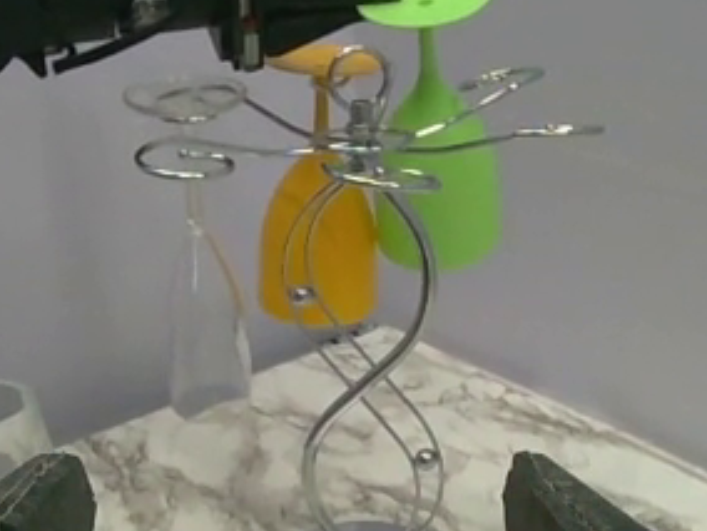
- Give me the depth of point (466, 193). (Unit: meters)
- about 0.575m
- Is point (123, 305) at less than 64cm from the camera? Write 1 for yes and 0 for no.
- 0
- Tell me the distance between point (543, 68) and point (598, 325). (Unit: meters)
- about 0.225m
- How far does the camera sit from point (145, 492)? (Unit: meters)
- about 0.776m
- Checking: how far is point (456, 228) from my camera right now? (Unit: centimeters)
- about 58.2cm
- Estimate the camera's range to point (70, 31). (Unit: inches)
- about 20.4in
